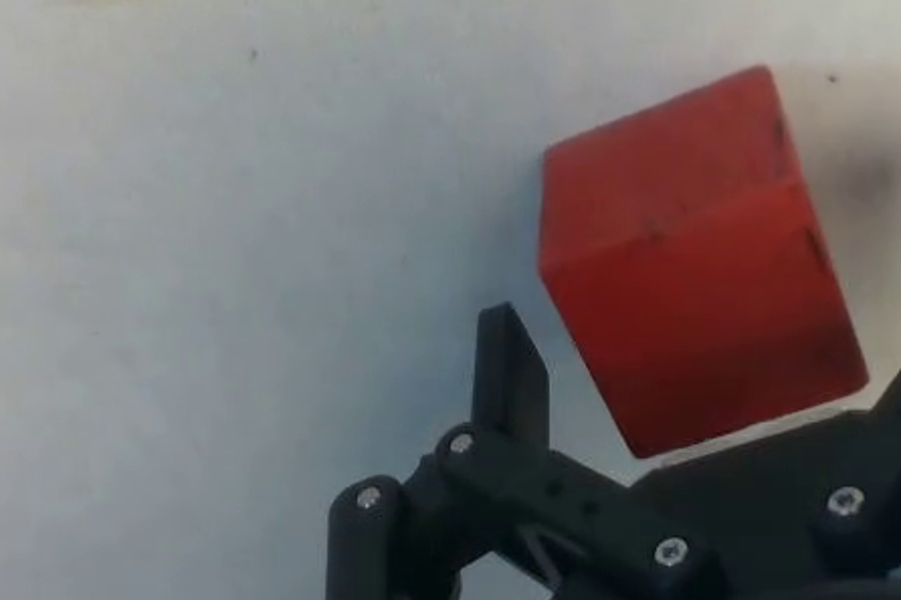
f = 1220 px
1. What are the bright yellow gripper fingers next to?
The gripper is black, not bright yellow, and it is next to a cube.
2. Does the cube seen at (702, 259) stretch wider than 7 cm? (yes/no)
no
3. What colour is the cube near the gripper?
The cube is red.
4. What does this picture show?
A red cube with a few dark scuffs sits on a pale surface, with a black robotic gripper at the bottom of the view.
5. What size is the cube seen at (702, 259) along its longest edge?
around 6.7 cm
